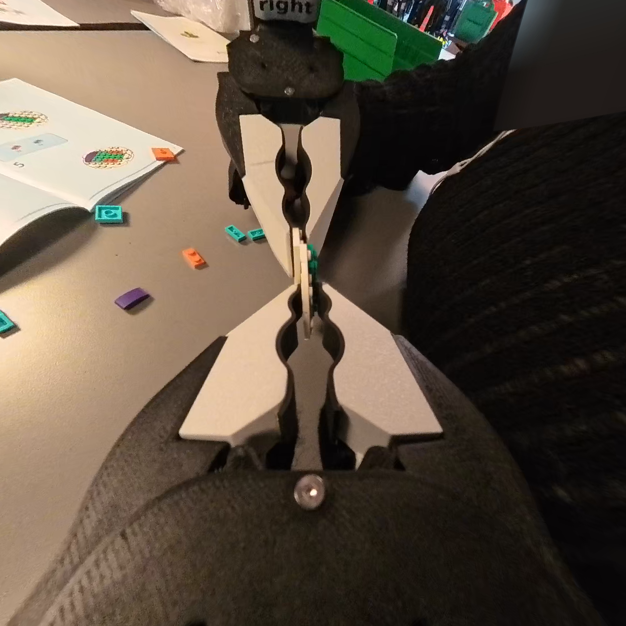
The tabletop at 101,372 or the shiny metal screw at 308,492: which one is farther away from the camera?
The tabletop
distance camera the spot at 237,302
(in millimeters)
190 millimeters
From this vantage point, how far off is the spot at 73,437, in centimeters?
12.4 centimeters
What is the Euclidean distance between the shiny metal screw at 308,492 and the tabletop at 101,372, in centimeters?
14.5 centimeters
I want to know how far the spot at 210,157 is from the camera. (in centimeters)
27.8 centimeters
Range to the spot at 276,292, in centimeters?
20.4 centimeters
